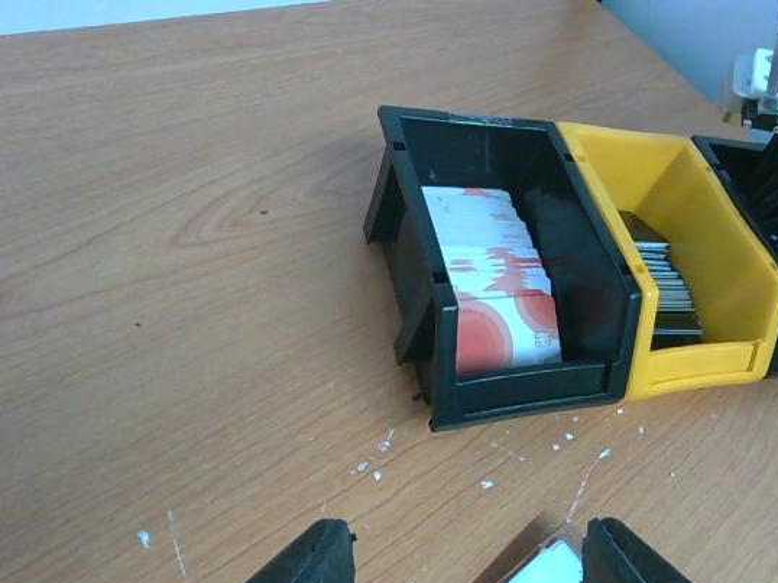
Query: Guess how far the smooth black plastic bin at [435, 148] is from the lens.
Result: I'd estimate 35.2 centimetres.
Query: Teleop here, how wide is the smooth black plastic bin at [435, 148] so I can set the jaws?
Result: About 13.2 centimetres across.
